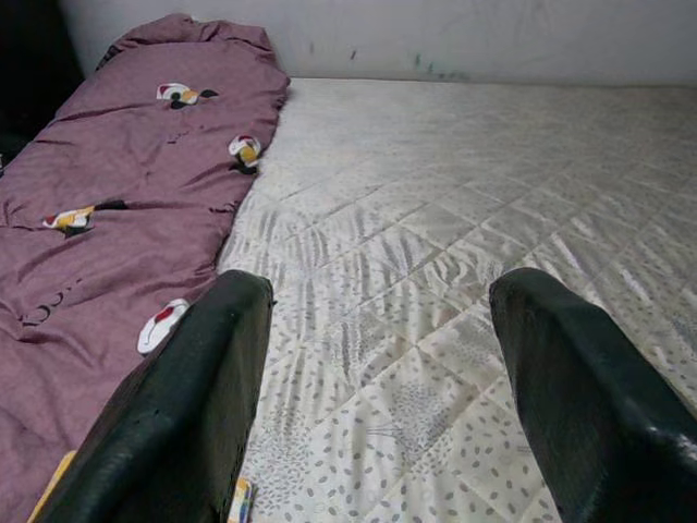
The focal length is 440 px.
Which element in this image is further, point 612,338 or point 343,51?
point 343,51

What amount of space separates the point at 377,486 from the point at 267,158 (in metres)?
0.643

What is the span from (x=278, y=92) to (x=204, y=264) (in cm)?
61.3

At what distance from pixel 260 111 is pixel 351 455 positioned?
0.771m

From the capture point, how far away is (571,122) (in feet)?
3.442

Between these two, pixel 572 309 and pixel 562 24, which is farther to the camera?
pixel 562 24

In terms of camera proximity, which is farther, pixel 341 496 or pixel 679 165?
pixel 679 165

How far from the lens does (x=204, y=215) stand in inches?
26.54

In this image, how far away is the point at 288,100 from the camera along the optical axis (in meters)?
1.101

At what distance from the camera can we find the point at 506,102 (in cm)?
113.7

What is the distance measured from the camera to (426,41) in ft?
3.949

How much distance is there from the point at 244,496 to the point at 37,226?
0.533 m

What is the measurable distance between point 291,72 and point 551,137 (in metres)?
0.716

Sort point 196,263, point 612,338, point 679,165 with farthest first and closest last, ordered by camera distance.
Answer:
1. point 679,165
2. point 196,263
3. point 612,338

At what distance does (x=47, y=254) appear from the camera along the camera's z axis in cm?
59.9

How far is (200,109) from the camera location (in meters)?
0.969

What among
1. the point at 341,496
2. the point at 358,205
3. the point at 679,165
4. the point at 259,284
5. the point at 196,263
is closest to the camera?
the point at 259,284

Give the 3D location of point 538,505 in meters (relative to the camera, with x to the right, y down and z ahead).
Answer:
(0.168, 0.222, 0.395)

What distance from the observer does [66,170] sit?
78.6cm

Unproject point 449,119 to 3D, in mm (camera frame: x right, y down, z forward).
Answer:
(233, -322, 1043)

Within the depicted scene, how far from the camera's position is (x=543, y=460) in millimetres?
81

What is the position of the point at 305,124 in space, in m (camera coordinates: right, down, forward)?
(-0.100, -0.294, 0.993)

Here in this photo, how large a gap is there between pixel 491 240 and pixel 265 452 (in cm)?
45.3
